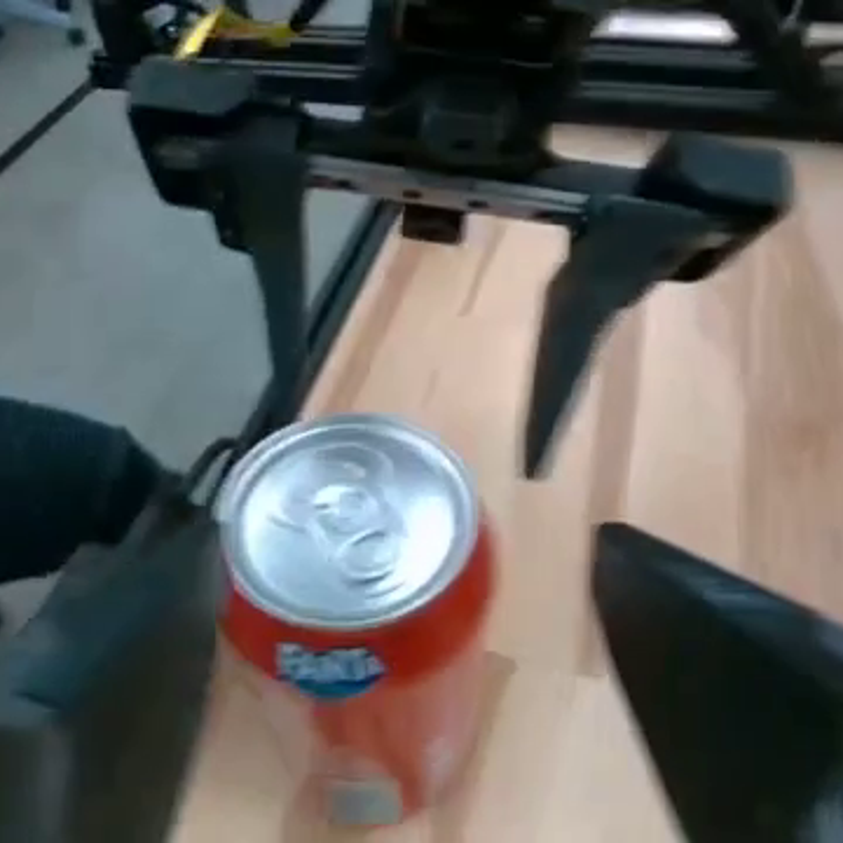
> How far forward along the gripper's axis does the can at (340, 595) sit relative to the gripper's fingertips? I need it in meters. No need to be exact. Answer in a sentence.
In the gripper's forward direction, the gap from the tips to the can at (340, 595) measures 0.03 m.
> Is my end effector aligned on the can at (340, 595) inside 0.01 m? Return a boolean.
False
